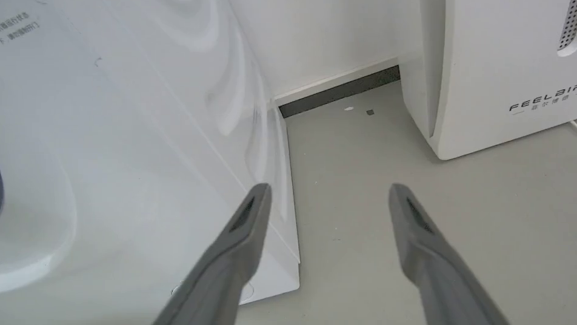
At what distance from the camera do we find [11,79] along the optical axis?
211 millimetres

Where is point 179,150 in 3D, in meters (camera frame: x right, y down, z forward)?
(-0.091, -0.010, 0.263)

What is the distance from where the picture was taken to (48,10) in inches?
7.32

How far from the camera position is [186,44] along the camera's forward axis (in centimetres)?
35.4

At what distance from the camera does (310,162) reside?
702 mm

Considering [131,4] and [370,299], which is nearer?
[131,4]

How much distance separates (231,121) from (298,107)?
0.460 metres

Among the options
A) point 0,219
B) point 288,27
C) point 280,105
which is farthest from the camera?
point 280,105

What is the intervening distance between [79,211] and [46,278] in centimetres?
15.2

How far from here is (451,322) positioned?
0.061m

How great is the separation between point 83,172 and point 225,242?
239 mm

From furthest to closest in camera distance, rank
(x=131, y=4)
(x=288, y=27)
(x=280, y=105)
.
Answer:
(x=280, y=105)
(x=288, y=27)
(x=131, y=4)

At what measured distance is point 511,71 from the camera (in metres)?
0.399

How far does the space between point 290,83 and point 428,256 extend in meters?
0.754

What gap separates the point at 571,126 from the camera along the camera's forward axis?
0.488 meters

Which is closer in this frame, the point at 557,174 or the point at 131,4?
the point at 131,4

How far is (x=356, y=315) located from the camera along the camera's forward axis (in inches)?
16.85

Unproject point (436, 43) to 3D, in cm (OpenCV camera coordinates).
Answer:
(21.3, -17.1, 41.3)

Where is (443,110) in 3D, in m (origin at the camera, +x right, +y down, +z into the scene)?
(0.248, -0.084, 0.456)

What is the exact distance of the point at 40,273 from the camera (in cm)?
37.2

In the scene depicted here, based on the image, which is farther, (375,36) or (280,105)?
(280,105)

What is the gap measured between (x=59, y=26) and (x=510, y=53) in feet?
1.588

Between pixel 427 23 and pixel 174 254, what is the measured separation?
1.454ft
